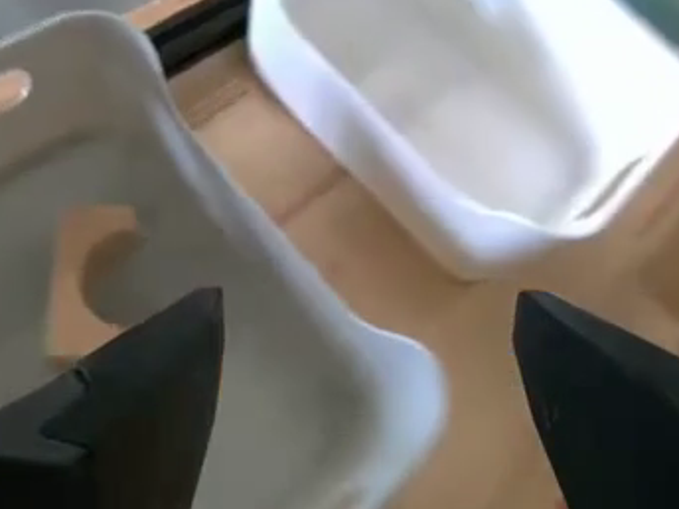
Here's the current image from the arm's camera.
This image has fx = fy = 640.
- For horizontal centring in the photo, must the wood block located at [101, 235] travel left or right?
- Right
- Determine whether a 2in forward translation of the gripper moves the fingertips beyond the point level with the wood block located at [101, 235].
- No
